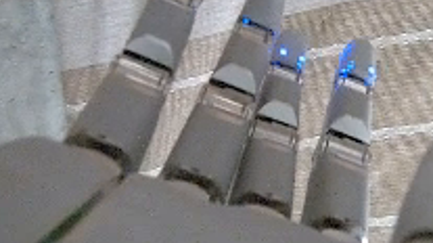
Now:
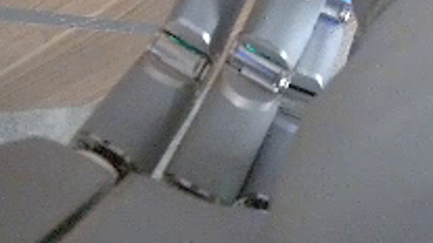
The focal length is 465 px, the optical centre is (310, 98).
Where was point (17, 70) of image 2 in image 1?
out of view
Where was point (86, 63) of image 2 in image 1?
out of view
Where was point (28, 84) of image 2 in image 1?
out of view
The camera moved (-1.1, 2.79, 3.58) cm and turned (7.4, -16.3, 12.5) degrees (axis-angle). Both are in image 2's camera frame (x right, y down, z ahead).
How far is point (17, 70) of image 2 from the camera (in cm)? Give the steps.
Same point in image 1: out of view, so can't triangulate
Estimated depth ≈ 38.1 cm
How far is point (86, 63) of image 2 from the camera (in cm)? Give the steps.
Same point in image 1: out of view, so can't triangulate
Estimated depth ≈ 42.3 cm
